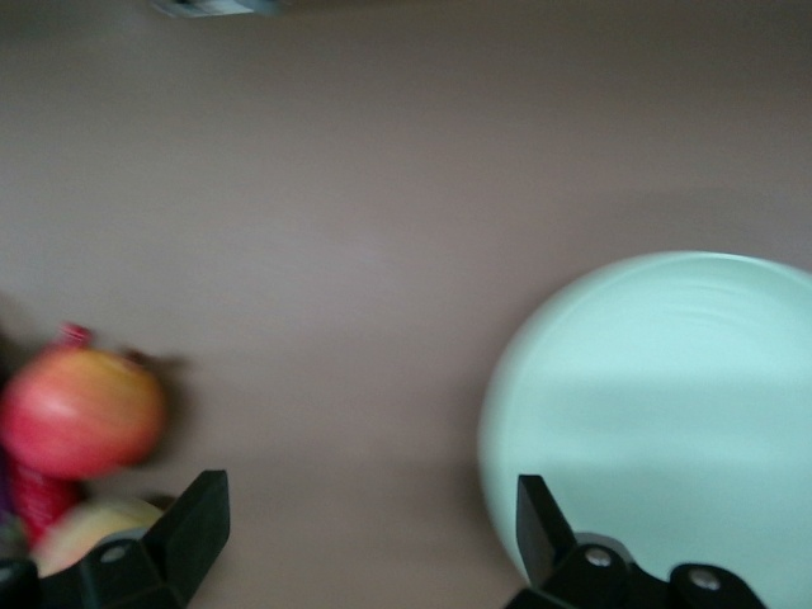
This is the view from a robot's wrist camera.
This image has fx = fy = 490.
Prompt: What's the fingertip-to-target distance if the target is the mint green plate at [660, 406]? Report lengths in cm.
Response: roughly 20.3 cm

Prompt: How far in front of the end effector tip, along its axis, is the pomegranate at [84, 412]? Report lengths in cm.
Response: roughly 13.0 cm

Prompt: how far left-right is the pomegranate at [84, 412] relative to the hand
Report lengths in cm.
Response: left by 18.4 cm

